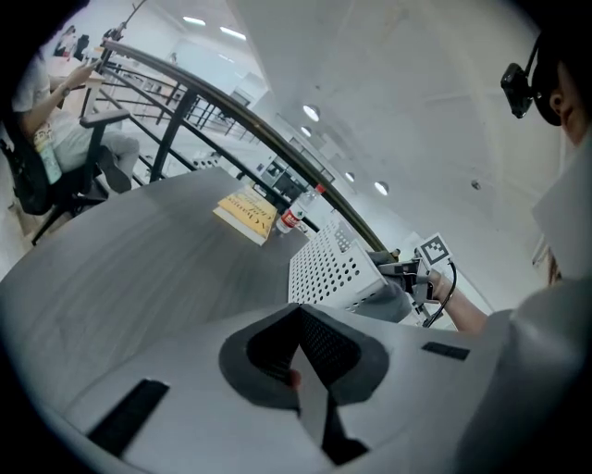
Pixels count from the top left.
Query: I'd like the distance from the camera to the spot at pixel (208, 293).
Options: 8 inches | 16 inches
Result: 8 inches
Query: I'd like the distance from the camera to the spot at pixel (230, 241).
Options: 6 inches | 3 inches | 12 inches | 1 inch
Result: 12 inches
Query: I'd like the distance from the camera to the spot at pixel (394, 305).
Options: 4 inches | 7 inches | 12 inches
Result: 7 inches
